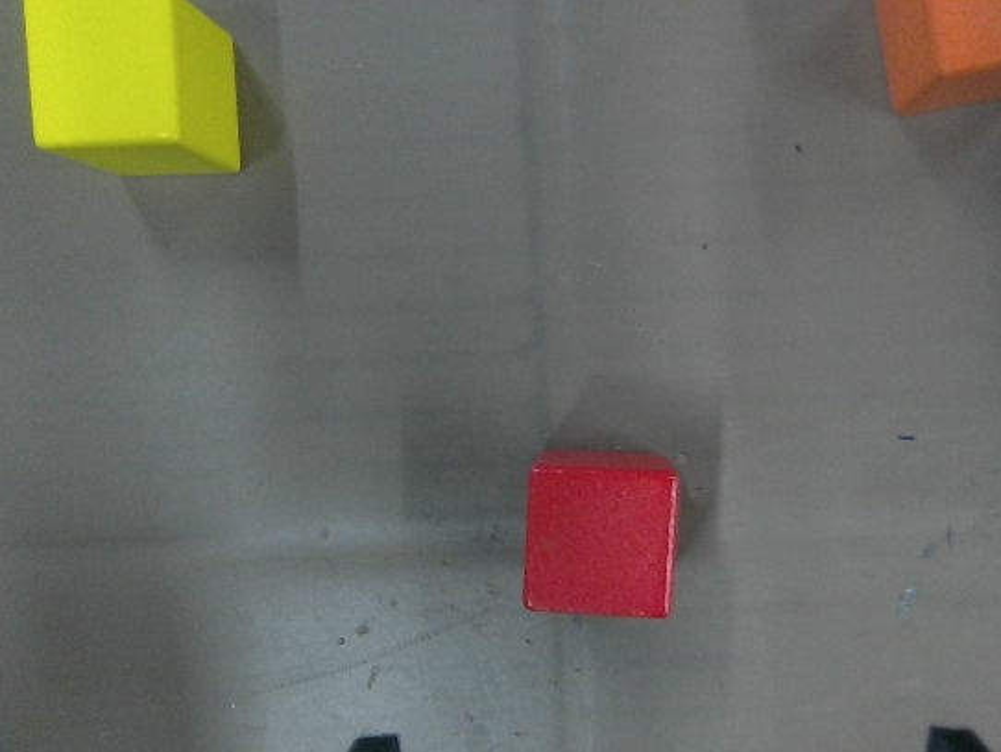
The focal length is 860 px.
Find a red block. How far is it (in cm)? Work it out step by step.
Pixel: (601, 525)
Endpoints: (526, 530), (676, 536)
Apparent span = sqrt((676 - 526)^2 + (536 - 530)^2) = 150 px
Physical span: about 4.9 cm
Depth = focal length * physical span / apparent span = 860 * 4.9 / 150 = 28.1 cm
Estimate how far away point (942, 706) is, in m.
0.332
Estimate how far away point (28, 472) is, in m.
0.336
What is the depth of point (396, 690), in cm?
34.0
